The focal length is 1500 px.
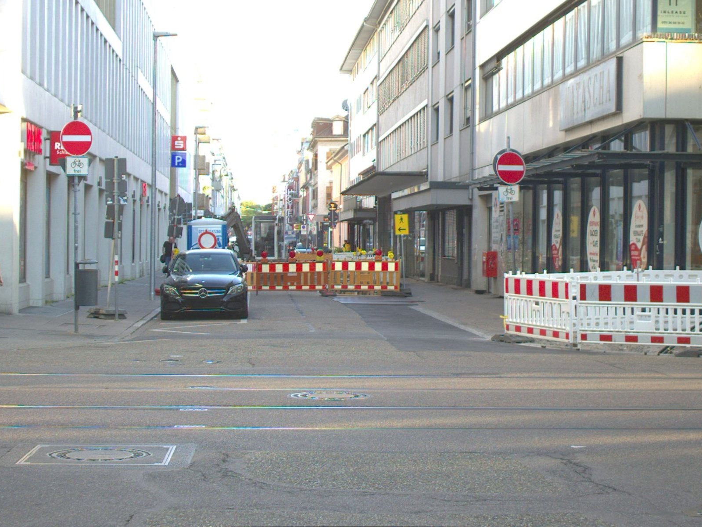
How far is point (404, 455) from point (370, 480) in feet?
4.07

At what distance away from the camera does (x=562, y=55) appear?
116ft

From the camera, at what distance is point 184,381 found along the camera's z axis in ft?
55.8

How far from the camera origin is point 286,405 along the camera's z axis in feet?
47.7

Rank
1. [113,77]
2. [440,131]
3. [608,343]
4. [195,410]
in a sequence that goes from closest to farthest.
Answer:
[195,410] → [608,343] → [113,77] → [440,131]

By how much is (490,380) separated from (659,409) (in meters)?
3.13

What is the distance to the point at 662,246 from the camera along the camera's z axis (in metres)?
26.9

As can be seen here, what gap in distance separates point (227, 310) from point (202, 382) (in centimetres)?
1315

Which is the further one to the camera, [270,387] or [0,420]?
[270,387]

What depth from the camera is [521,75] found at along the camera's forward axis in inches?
1619

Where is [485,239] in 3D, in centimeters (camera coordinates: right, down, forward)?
(410, -74, 4599)

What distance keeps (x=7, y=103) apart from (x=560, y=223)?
15.0 m

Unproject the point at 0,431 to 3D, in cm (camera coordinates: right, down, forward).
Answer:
(-289, 137, 1237)

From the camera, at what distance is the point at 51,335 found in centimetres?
2506

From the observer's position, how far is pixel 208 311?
100 feet

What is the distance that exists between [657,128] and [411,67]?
4552 cm

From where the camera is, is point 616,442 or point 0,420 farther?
point 0,420

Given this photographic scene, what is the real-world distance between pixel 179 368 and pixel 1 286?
23.5 feet

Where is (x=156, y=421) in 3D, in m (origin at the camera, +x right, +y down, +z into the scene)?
(-1.72, 1.38, 13.23)

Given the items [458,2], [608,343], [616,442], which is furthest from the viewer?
[458,2]

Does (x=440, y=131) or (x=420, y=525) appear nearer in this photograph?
(x=420, y=525)

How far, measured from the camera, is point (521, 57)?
41269mm

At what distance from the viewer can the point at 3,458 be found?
10747 millimetres
